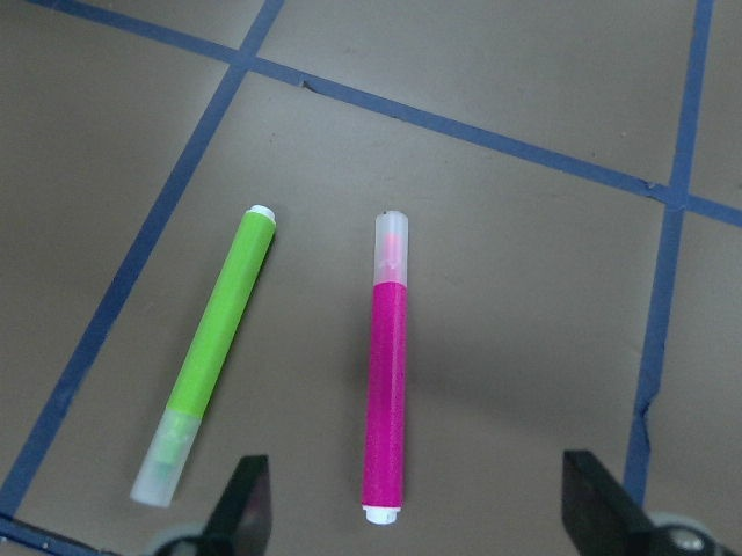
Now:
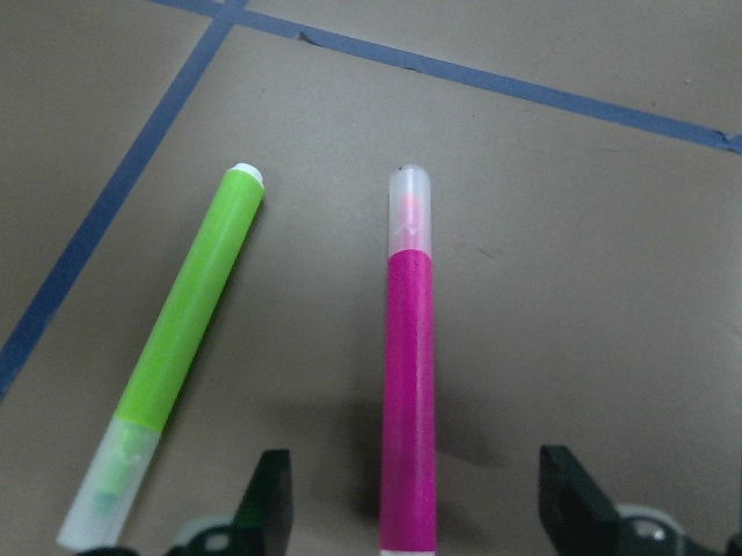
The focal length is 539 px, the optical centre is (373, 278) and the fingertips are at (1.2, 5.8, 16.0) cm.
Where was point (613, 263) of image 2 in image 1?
[548, 291]
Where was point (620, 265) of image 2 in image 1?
[553, 293]
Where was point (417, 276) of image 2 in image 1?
[395, 303]
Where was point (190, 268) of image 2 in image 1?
[220, 294]
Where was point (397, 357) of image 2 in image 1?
[377, 368]
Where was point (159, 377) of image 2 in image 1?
[198, 378]
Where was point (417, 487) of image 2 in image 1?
[389, 463]
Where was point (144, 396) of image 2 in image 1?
[188, 393]
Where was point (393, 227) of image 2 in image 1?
[378, 261]
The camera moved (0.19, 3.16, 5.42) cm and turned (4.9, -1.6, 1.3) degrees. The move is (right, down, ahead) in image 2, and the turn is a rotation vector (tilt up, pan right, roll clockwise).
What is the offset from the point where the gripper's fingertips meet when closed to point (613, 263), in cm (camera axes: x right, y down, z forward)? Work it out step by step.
In image 1: (548, 291)
Lens distortion: small
Without the rotation = (548, 291) rotated by (-4.9, 1.6, -1.3) degrees = (567, 333)
Disparity in y = 333 - 263 = 70 px
Pixels from centre = 333 - 278 = 55 px
Depth = (focal length * move down - pixels from centre * move ahead) / disparity = (539 * 3.16 - 55 * 5.42) / 70 = (1703.24 - 298.1) / 70 = 1405.14 / 70 = 20.1 cm
Right of the camera = (x - centre x) * depth / focal length = (613 - 373) * 20.1 / 539 = 8.9 cm
Down from the camera = (y - centre y) * depth / focal length = (263 - 278) * 20.1 / 539 = -0.6 cm
Offset = (right, down, depth) - fingertips = (8.9, -0.6, 20.1) - (1.2, 5.8, 16.0) = (7.7, -6.4, 4.1) cm
If I closed now, would that point be between the fingertips? no
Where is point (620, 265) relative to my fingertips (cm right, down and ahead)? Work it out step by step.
In image 1: (553, 293)
Lens distortion: small
Without the rotation = (553, 293) rotated by (-4.9, 1.6, -1.3) degrees = (572, 335)
Disparity in y = 335 - 265 = 70 px
Pixels from centre = 335 - 278 = 57 px
Depth = (focal length * move down - pixels from centre * move ahead) / disparity = (539 * 3.16 - 57 * 5.42) / 70 = (1703.24 - 308.94) / 70 = 1394.3 / 70 = 19.9 cm
Right of the camera = (x - centre x) * depth / focal length = (620 - 373) * 19.9 / 539 = 9.1 cm
Down from the camera = (y - centre y) * depth / focal length = (265 - 278) * 19.9 / 539 = -0.5 cm
Offset = (right, down, depth) - fingertips = (9.1, -0.5, 19.9) - (1.2, 5.8, 16.0) = (7.9, -6.3, 3.9) cm
If I closed now, would that point be between the fingertips? no
